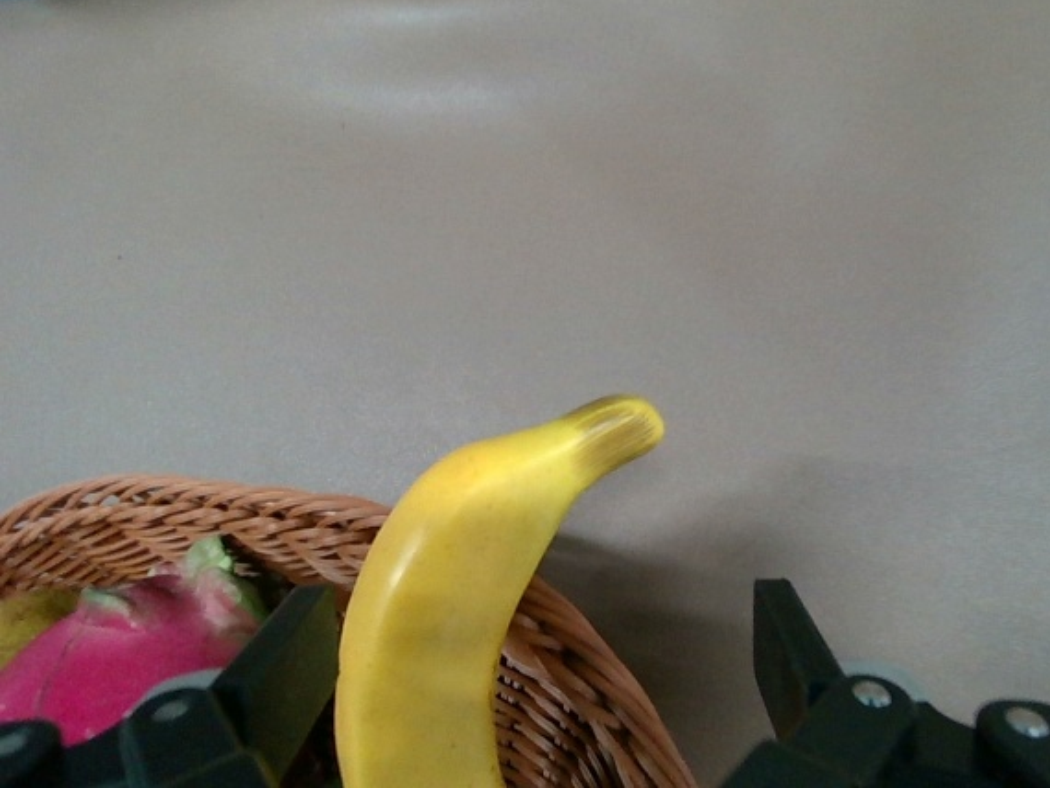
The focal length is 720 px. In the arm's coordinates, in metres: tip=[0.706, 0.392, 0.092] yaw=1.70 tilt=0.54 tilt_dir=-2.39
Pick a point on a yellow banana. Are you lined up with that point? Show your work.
Yellow banana: at (455, 553)
Spot straight below the gripper: (583, 604)
Error right in the picture ≈ -0.016 m
Error up in the picture ≈ 0.012 m
Picture right, in the arm's axes = (cos(yaw), sin(yaw)) = (cos(1.70), sin(1.70)) = (-0.129, 0.992)
Picture up, in the arm's axes = (-sin(yaw), cos(yaw)) = (-0.992, -0.129)
Move = error right × picture right + error up × picture up = -0.016 × (-0.129, 0.992) + 0.012 × (-0.992, -0.129) = (-0.010, -0.017) m
New position = tip + move = (0.706, 0.392) + (-0.010, -0.017) = (0.696, 0.375) m
Distance to move = √((-0.010)² + (-0.017)²) = 0.01972 m
Lined up (within 0.02 m)? 0.01972 < 0.02, so yes
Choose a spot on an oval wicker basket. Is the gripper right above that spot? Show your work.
Oval wicker basket: at (595, 709)
Spot straight below the gripper: (583, 604)
Error right in the picture ≈ 0.004 m
Error up in the picture ≈ -0.025 m
Picture right, in the arm's axes = (cos(yaw), sin(yaw)) = (cos(1.70), sin(1.70)) = (-0.129, 0.992)
Picture up, in the arm's axes = (-sin(yaw), cos(yaw)) = (-0.992, -0.129)
Move = error right × picture right + error up × picture up = 0.004 × (-0.129, 0.992) + (-0.025) × (-0.992, -0.129) = (0.024, 0.007) m
New position = tip + move = (0.706, 0.392) + (0.024, 0.007) = (0.730, 0.399) m
Distance to move = √(0.024² + 0.007²) = 0.025 m
Lined up (within 0.02 m)? 0.025 ≥ 0.02, so no
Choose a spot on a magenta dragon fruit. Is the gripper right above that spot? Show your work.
Magenta dragon fruit: at (181, 621)
Spot straight below the gripper: (583, 604)
Error right in the picture ≈ -0.119 m
Error up in the picture ≈ -0.004 m
Picture right, in the arm's axes = (cos(yaw), sin(yaw)) = (cos(1.70), sin(1.70)) = (-0.129, 0.992)
Picture up, in the arm's axes = (-sin(yaw), cos(yaw)) = (-0.992, -0.129)
Move = error right × picture right + error up × picture up = -0.119 × (-0.129, 0.992) + (-0.004) × (-0.992, -0.129) = (0.019, -0.118) m
New position = tip + move = (0.706, 0.392) + (0.019, -0.118) = (0.725, 0.274) m
Distance to move = √(0.019² + (-0.118)²) = 0.120 m
Lined up (within 0.02 m)? 0.120 ≥ 0.02, so no
